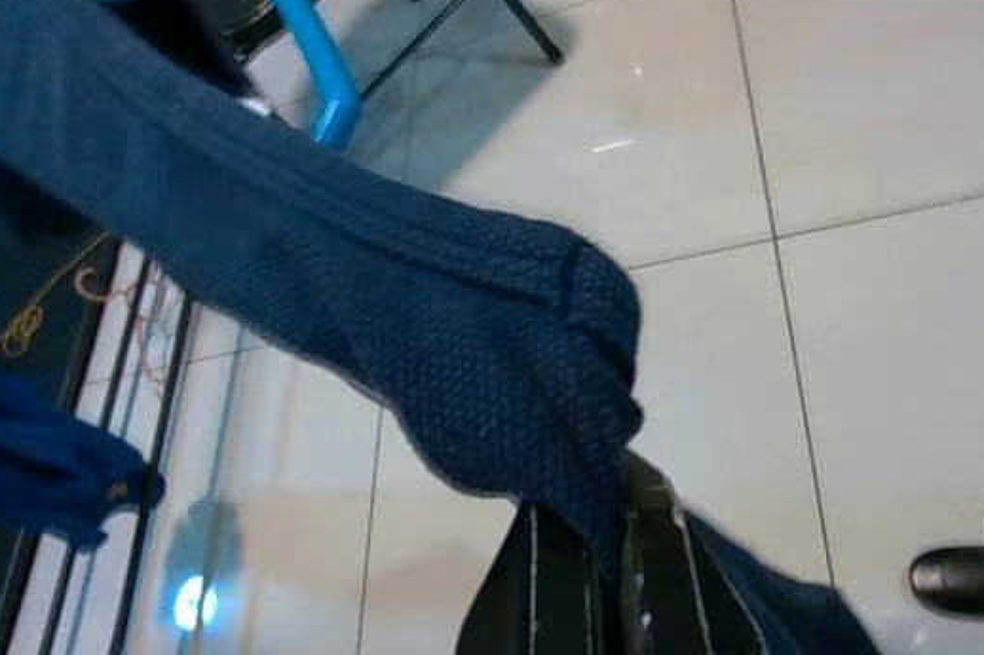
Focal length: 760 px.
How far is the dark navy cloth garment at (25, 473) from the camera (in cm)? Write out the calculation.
Actual size ≈ 13.9 cm
Edges: (14, 521), (43, 403)
Apparent size = √((43 - 14)² + (521 - 403)²) = 122 px
Distance = focal length × actual size / apparent size = 760 × 13.9 / 122 = 86.6 cm
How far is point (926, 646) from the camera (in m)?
0.714
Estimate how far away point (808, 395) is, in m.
0.862
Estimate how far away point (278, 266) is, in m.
0.117
